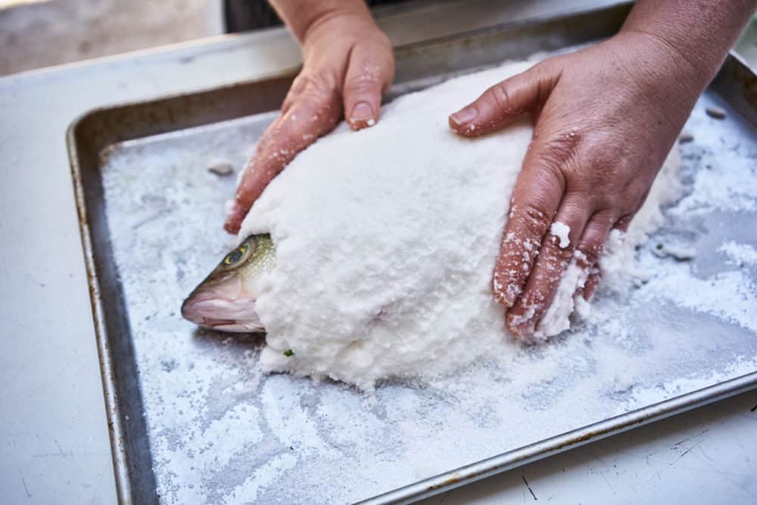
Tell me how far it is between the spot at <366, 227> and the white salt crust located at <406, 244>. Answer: 2.4 cm.
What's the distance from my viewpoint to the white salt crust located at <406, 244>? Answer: 49.3 cm.
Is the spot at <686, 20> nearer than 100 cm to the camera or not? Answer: Yes.
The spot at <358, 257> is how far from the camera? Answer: 49.1 cm.
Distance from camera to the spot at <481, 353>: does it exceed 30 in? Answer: No.
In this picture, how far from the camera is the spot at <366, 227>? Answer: 49.3 cm.
